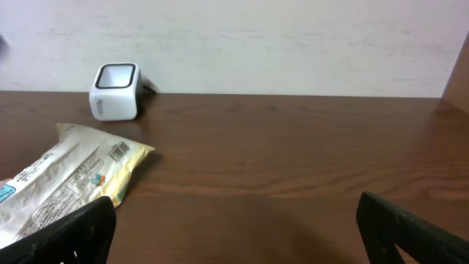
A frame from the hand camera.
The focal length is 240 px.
Relative to the camera, the barcode at x=119, y=150 sits at a depth of 0.293 metres.
The arm's lateral step to align the jaws with the barcode at x=119, y=150 is 0.141 metres left.
